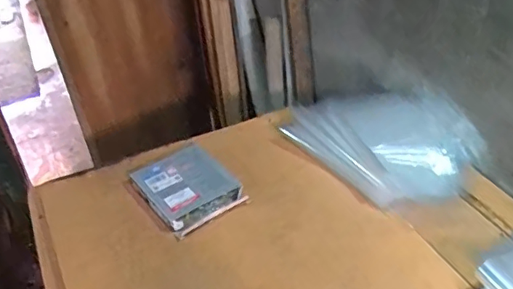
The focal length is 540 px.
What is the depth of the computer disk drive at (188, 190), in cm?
88.3
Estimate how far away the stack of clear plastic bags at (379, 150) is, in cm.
96.2
